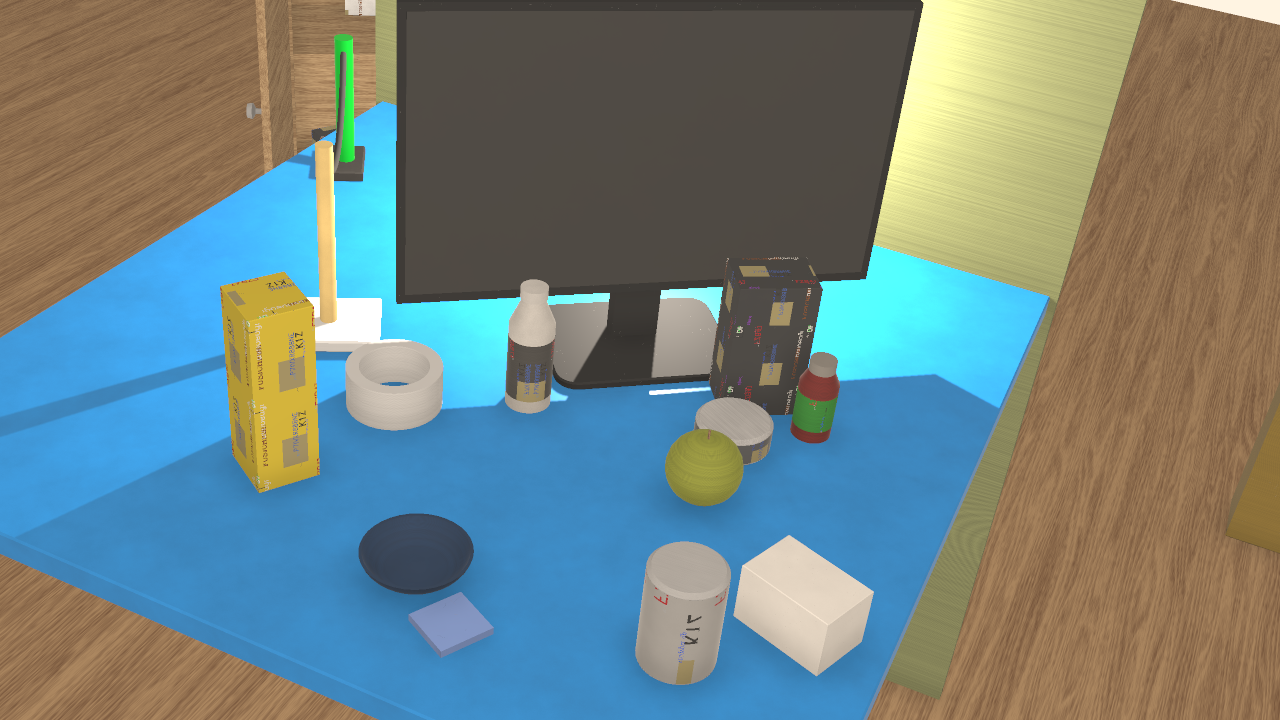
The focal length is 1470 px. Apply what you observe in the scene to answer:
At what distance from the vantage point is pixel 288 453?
4.801 ft

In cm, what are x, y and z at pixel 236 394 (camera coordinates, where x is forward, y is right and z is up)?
(144.7, -39.6, -3.4)

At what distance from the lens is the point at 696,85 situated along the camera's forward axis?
1578mm

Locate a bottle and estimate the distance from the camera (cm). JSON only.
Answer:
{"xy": [816, 399], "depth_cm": 159.4}

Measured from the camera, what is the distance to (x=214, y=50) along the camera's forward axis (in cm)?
420.2

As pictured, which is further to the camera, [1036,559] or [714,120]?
[1036,559]

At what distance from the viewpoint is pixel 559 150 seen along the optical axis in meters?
1.581

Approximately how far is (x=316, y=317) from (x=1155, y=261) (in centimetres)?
258.2

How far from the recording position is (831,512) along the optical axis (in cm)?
153.0

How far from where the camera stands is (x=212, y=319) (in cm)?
171.7

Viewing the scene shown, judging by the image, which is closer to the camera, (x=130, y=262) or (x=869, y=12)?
(x=869, y=12)

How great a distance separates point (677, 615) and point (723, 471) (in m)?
0.249

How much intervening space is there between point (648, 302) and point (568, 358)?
4.65 inches

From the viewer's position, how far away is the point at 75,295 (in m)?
1.732

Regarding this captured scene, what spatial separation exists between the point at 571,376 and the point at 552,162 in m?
0.247

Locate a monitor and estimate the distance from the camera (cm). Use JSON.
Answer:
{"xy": [639, 158], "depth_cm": 161.1}

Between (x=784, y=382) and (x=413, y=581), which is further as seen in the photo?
(x=784, y=382)

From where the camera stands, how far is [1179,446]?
3.019 meters

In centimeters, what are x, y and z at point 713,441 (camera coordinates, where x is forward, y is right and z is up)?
(148.8, 7.4, -8.2)
